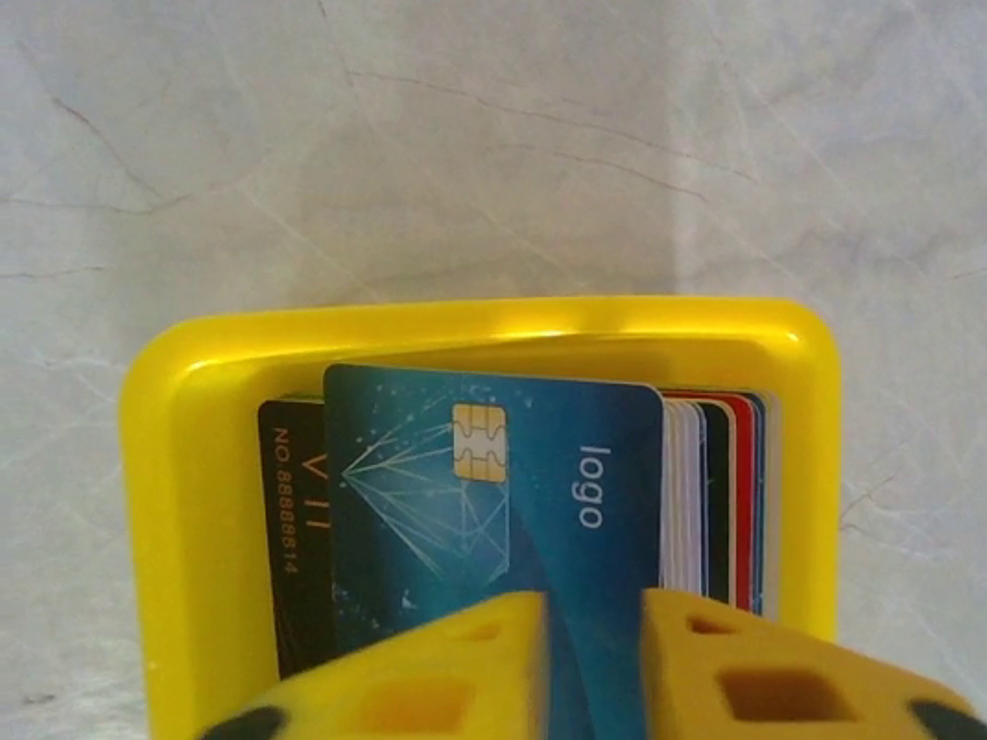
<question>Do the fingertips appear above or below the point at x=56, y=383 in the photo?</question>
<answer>below</answer>
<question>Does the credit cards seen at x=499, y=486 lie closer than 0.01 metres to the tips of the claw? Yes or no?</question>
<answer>no</answer>
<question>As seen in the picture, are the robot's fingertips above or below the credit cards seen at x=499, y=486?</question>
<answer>below</answer>
